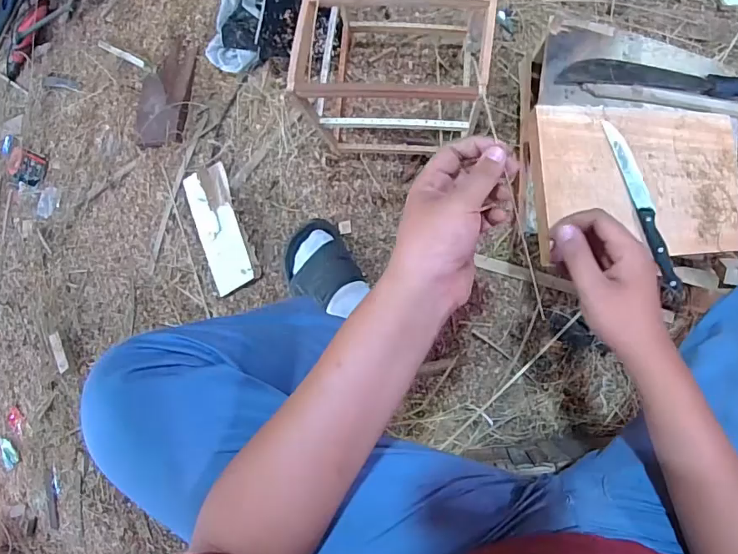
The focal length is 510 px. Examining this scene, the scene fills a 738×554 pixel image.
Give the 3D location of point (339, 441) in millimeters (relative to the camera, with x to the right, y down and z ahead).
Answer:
(-24, 109, 336)

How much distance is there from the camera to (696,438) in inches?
12.98

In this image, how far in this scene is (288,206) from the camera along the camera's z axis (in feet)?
2.861

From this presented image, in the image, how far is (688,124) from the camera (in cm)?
54.7

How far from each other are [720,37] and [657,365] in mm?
801

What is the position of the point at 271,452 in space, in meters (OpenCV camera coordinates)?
(-0.070, 0.112, 0.321)

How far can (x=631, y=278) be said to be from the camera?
1.209ft

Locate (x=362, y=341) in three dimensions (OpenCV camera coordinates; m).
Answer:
(-0.005, 0.043, 0.347)

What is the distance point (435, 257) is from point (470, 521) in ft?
0.767

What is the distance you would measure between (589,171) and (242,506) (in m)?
0.500

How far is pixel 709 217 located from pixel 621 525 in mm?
405

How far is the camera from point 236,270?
850 millimetres

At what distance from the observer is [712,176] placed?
542 millimetres

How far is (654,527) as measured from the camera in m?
0.375

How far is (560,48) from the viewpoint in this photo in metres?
0.592

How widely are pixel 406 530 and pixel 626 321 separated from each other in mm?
254

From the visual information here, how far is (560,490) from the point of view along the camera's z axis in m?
0.429
